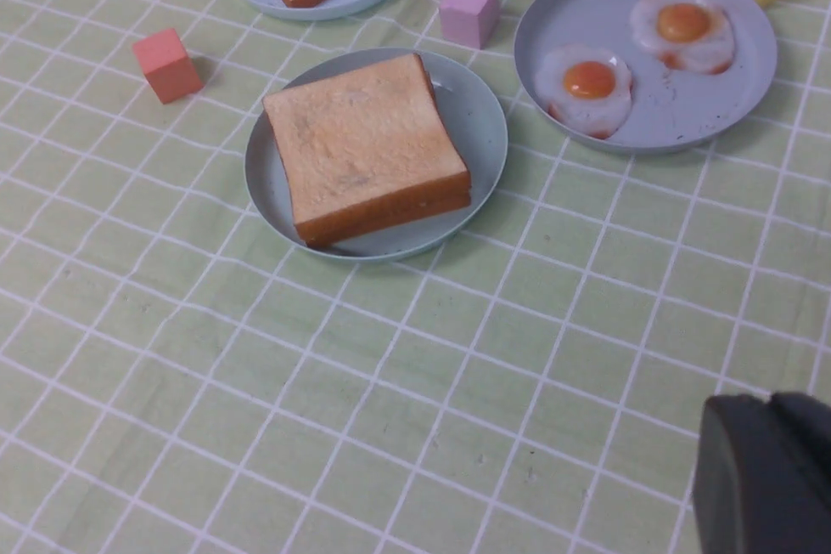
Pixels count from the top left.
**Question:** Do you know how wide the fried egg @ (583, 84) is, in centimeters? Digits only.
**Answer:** 7.4

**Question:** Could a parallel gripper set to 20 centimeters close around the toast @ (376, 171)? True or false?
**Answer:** True

